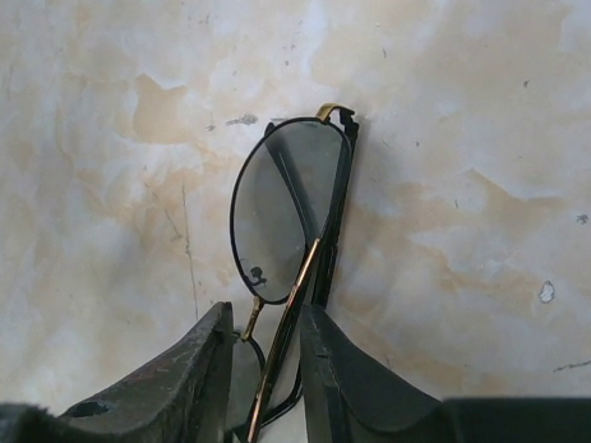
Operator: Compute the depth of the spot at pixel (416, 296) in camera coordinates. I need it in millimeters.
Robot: In this image, the depth of the spot at pixel (416, 296) is roughly 161 millimeters.
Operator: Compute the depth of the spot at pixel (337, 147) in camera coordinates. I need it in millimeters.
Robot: In this image, the depth of the spot at pixel (337, 147) is roughly 175 millimeters.
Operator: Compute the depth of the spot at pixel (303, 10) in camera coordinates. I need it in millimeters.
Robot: In this image, the depth of the spot at pixel (303, 10) is roughly 186 millimeters.
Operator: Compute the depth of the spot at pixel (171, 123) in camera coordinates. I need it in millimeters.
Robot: In this image, the depth of the spot at pixel (171, 123) is roughly 214 millimeters.
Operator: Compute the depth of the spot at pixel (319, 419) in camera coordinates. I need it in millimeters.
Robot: In this image, the depth of the spot at pixel (319, 419) is roughly 89 millimeters.
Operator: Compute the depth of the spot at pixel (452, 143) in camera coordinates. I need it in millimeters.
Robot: In this image, the depth of the spot at pixel (452, 143) is roughly 158 millimeters.
